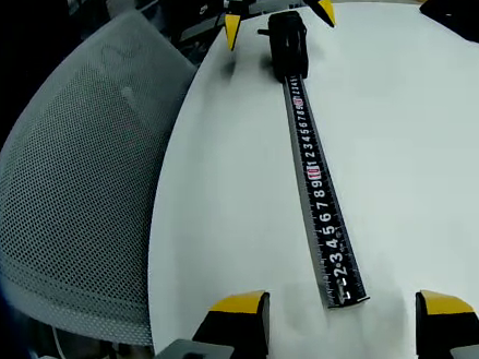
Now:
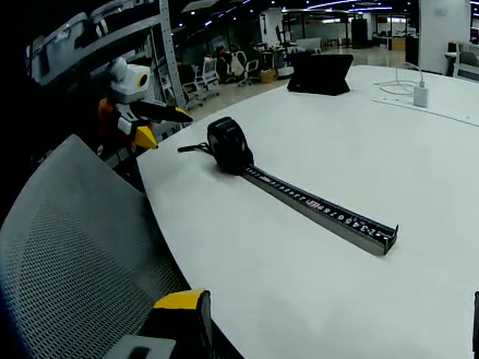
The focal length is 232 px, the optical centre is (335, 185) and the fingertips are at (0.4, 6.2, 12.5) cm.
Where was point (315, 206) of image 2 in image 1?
[313, 178]
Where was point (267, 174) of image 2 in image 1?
[307, 96]
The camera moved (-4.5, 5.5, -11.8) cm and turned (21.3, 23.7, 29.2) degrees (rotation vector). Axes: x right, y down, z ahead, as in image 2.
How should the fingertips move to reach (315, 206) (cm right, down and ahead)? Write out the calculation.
Same point in image 1: (313, 178)
Lens distortion: small
With the camera's turn undone = (313, 178) rotated by (-21.3, -23.7, -29.2) degrees = (228, 313)
Shift in y = 313 - 206 = 107 px
Pixels from centre = 313 - 185 = 128 px
Depth = (focal length · move down - pixels from centre · move ahead) / shift = (232 · 5.5 - 128 · (-11.8)) / 107 = (1276 - (-1510.4)) / 107 = 2786.4 / 107 = 26.0 cm
Right of the camera = (x - centre x) · depth / focal length = (315 - 335) · 26.0 / 232 = -2.2 cm
Down from the camera = (y - centre y) · depth / focal length = (206 - 185) · 26.0 / 232 = 2.4 cm
From the fingertips = (right, down, depth) - fingertips = (-2.2, 2.4, 26.0) - (0.4, 6.2, 12.5) = (-2.6, -3.8, 13.5) cm
Between the fingers? no
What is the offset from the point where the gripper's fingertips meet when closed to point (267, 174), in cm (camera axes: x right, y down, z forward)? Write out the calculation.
Same point in image 1: (307, 96)
Lens distortion: small
With the camera's turn undone = (307, 96) rotated by (-21.3, -23.7, -29.2) degrees = (182, 231)
Shift in x = 182 - 267 = -85 px
Pixels from centre = 182 - 335 = -153 px
Depth = (focal length · move right - pixels from centre · move ahead) / shift = (232 · (-4.5) - (-153) · (-11.8)) / (-85) = (-1044 - 1805.4) / (-85) = -2849.4 / (-85) = 33.5 cm
Right of the camera ≈ -10.0 cm
Down from the camera ≈ -1.7 cm
From the fingertips = (right, down, depth) - fingertips = (-10.0, -1.7, 33.5) - (0.4, 6.2, 12.5) = (-10.4, -7.9, 21.0) cm
Between the fingers? no
